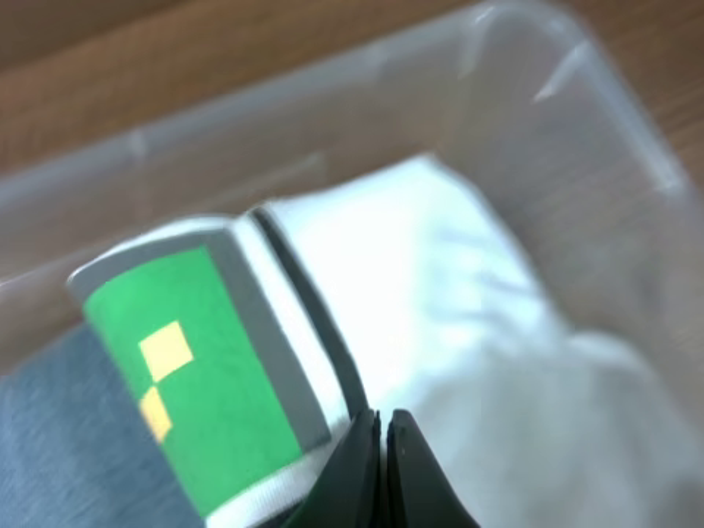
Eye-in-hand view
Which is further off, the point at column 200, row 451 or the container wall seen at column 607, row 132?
The container wall seen at column 607, row 132.
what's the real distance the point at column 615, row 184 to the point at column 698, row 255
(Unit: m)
About 0.069 m.
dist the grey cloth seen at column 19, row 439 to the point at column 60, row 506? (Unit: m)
About 0.023 m.
